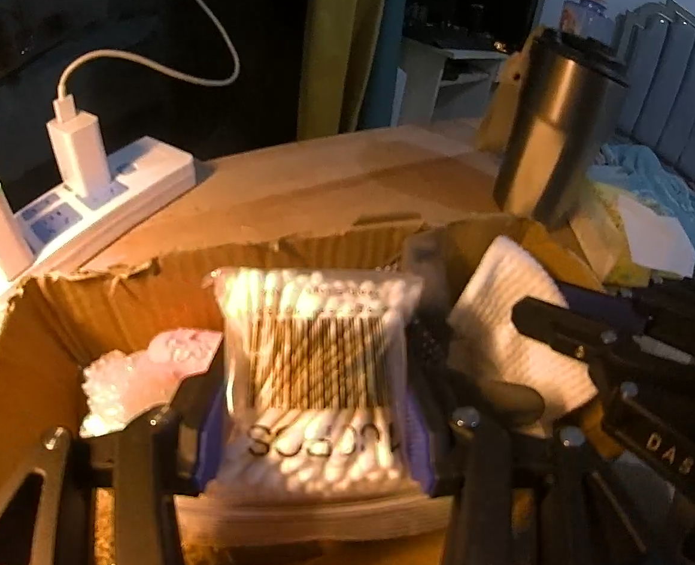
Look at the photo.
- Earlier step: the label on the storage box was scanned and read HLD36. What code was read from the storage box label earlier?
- The code read from the label was HLD36.
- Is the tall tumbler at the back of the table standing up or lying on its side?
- The tumbler is standing upright.
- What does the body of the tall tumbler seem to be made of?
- It seems to be made of metal, probably stainless steel.
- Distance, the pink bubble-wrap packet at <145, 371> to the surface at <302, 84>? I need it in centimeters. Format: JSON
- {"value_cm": 76.6}
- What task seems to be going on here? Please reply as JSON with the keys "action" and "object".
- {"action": "gripping and moving an item at a box", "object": "packet of cotton swabs"}
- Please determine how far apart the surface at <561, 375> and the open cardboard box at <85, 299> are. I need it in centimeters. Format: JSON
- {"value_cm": 21.3}
